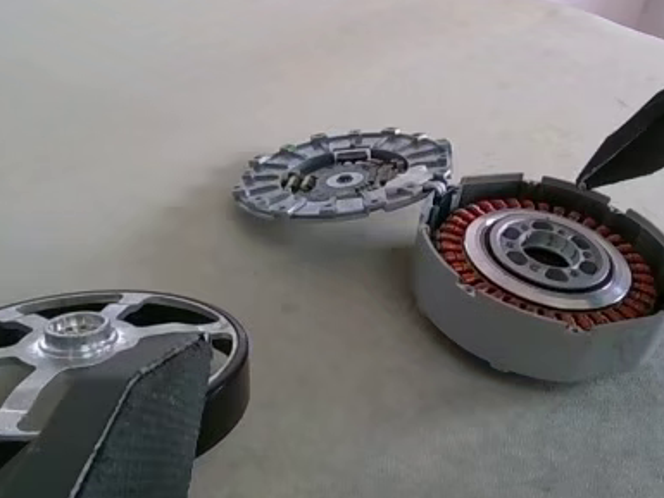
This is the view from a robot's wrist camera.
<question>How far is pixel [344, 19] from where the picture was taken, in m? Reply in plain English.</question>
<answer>It's about 0.503 meters away.</answer>
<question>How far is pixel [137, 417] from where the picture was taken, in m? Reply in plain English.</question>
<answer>It's about 0.074 meters away.</answer>
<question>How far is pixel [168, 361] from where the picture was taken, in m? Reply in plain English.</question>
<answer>It's about 0.084 meters away.</answer>
